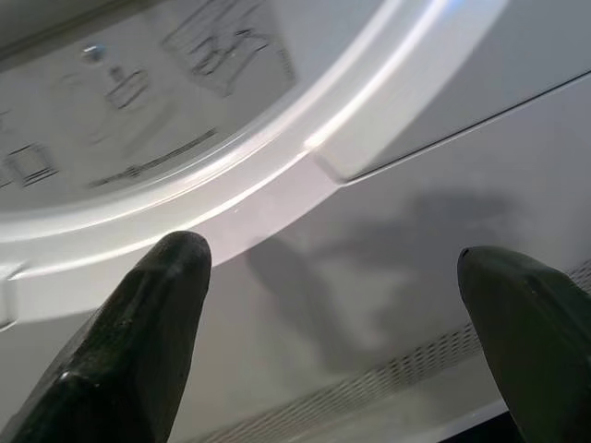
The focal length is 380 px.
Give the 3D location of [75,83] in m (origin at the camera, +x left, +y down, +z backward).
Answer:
(0.084, -0.051, -0.140)

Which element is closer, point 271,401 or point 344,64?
point 344,64

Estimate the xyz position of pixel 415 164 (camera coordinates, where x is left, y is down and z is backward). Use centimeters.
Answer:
(-4.7, -2.2, -15.2)

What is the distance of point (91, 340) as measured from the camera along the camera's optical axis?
0.190 feet

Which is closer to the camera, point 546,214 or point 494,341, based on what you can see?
point 494,341

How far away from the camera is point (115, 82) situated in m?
0.142

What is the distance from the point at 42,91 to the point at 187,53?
0.056 metres

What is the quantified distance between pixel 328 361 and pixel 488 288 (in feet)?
0.462

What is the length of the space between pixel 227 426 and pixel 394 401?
0.395 feet

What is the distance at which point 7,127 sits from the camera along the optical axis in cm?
14.3

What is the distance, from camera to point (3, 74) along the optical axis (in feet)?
0.455

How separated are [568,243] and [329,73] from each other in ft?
0.486

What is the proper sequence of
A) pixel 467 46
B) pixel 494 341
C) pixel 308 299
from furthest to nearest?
pixel 308 299, pixel 467 46, pixel 494 341

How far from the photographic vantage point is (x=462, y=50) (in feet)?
0.422

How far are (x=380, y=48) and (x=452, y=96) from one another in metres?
0.032

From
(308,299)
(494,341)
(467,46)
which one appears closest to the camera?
(494,341)

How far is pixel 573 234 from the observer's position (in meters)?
0.187

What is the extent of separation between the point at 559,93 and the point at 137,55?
0.534 ft

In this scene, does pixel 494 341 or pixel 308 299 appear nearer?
pixel 494 341

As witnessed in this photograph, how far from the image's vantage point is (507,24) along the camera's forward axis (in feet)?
0.429

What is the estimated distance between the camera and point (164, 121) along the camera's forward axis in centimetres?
15.5

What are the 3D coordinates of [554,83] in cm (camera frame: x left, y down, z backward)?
(-9.8, -5.2, -14.4)

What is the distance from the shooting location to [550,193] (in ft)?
0.560
